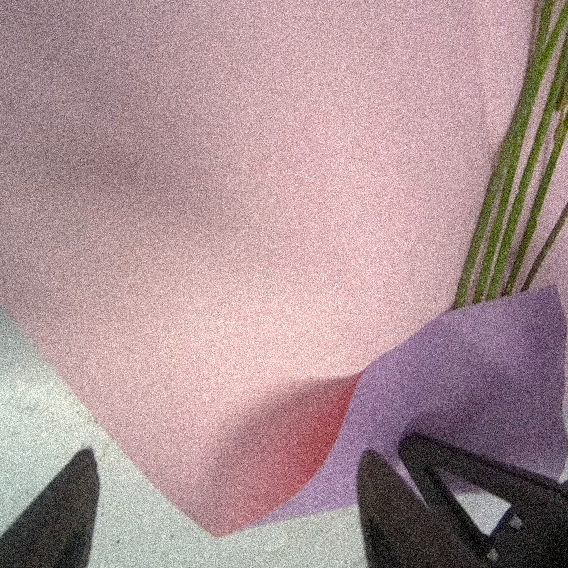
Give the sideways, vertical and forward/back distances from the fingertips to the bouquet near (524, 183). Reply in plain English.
204mm to the right, 16mm up and 188mm forward to get there.
